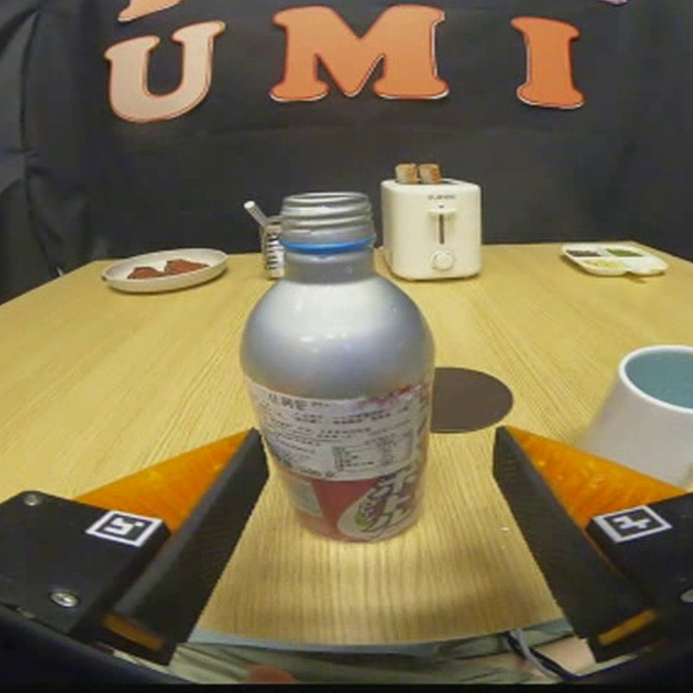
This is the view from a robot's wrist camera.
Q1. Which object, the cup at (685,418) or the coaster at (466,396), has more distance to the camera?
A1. the coaster

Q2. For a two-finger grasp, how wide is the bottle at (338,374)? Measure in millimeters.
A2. approximately 61 mm

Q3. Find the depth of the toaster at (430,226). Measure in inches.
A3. approximately 22.5 in

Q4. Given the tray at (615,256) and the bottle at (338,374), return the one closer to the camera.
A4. the bottle

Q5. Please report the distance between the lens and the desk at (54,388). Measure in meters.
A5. approximately 0.302 m

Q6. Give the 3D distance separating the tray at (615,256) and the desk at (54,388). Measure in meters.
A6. approximately 0.758 m

